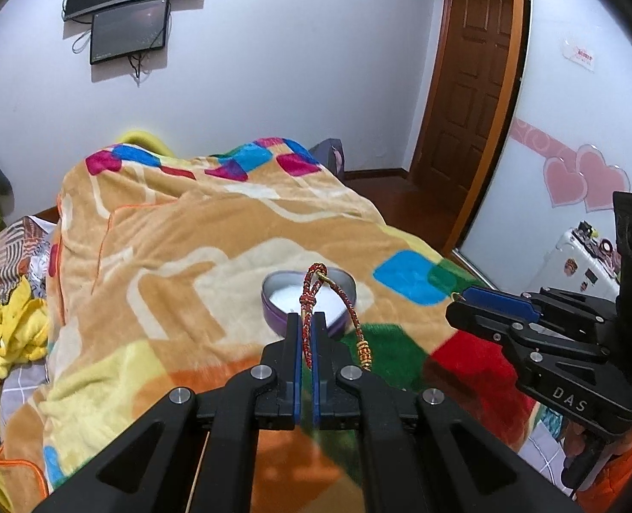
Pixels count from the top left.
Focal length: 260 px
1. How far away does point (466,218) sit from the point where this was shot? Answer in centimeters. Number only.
113.4
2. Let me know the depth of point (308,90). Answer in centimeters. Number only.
137.7
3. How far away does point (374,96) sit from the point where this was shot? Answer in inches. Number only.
63.4
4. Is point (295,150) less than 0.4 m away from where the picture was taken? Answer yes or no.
no
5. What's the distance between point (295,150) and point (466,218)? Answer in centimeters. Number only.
88.9
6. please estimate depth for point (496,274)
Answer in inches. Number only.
42.6
